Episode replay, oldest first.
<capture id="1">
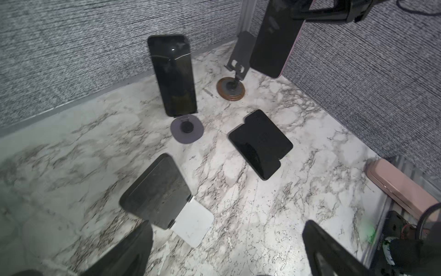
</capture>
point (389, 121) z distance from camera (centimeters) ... 48
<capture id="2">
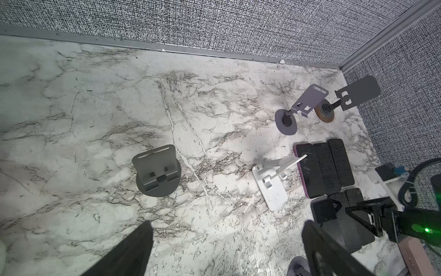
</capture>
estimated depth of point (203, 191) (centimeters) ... 34
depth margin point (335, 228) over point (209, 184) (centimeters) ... 8
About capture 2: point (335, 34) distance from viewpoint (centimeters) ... 56
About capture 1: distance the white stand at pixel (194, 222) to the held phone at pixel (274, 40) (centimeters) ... 35
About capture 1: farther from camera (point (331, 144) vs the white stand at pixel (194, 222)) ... point (331, 144)
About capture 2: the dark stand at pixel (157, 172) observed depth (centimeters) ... 24
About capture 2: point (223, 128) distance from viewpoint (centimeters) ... 40
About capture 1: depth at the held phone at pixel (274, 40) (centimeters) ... 28
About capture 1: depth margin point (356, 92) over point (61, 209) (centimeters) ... 22
